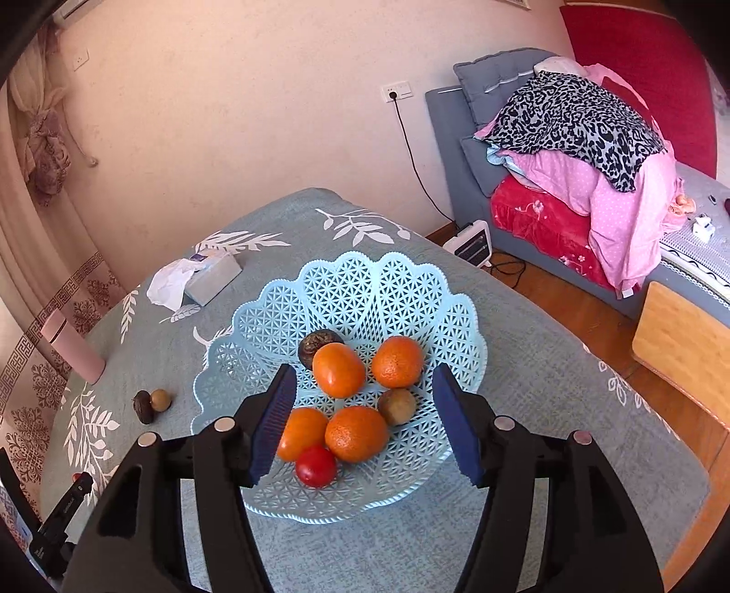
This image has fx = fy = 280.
> Does the spot at (x=325, y=219) sit beyond the 10 in mark from the camera?
A. No
B. Yes
B.
> Is the spot at (x=411, y=390) located more distant from the camera compared to the spot at (x=463, y=144)?
A. Yes
B. No
B.
> For this image, determine the depth of the spot at (x=213, y=438).
A. 4.2 in
B. 2.5 in
C. 11.1 in
D. 6.8 in
B.
